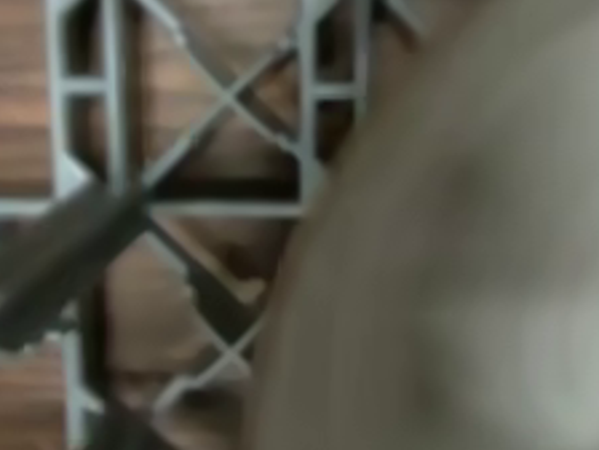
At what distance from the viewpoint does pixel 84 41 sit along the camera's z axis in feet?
0.628

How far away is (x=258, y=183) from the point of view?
0.645 feet

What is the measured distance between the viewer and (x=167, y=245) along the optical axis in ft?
0.660

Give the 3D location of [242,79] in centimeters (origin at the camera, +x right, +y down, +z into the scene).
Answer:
(-1.2, -3.2, 19.1)

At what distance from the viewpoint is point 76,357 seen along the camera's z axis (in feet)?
0.679

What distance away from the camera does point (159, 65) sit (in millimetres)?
195

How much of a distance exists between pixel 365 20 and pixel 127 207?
0.204 feet

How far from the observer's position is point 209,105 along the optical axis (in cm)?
19.6

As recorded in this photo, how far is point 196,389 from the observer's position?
21.0cm

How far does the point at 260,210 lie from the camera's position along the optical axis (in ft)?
0.634

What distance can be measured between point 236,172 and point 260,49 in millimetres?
28

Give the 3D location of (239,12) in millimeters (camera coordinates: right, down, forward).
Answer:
(-12, -46, 191)

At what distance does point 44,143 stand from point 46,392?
0.058 meters

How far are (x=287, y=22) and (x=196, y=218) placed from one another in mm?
49

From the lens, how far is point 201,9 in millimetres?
191

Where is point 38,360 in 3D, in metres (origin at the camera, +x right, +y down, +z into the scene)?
(-0.058, 0.031, 0.212)

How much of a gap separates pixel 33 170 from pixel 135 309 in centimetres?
3.9
